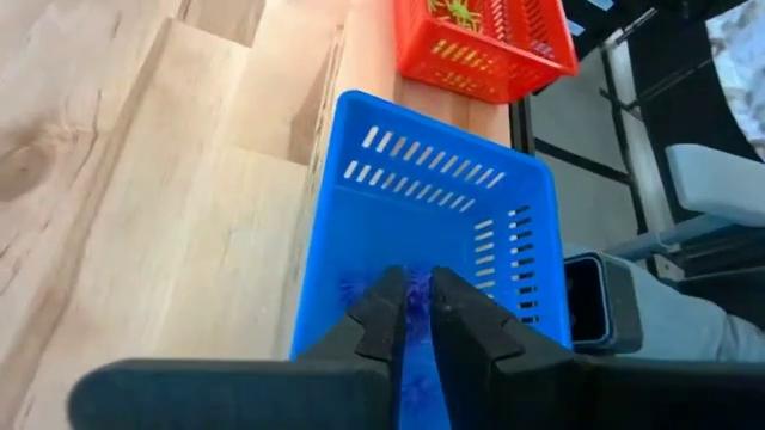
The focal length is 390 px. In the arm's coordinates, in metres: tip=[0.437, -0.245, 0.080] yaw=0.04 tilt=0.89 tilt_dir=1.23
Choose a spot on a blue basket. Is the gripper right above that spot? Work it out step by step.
Blue basket: at (436, 198)
Where the gripper would land: (331, 331)
Offset right in the image: about 0.051 m
Offset up in the image: about 0.074 m
Image right, in the arm's axes = (cos(yaw), sin(yaw)) = (cos(0.04), sin(0.04)) = (0.999, 0.040)
Image up, in the arm's axes = (-sin(yaw), cos(yaw)) = (-0.040, 0.999)
Move = offset right * image right + offset up * image up = 0.051 * (0.999, 0.040) + 0.074 * (-0.040, 0.999) = (0.048, 0.076) m
New position = tip + move = (0.437, -0.245) + (0.048, 0.076) = (0.485, -0.169) m
Length of the move = sqrt(0.048^2 + 0.076^2) = 0.090 m
Lined up (within 0.02 m)? 0.090 >= 0.02, so no
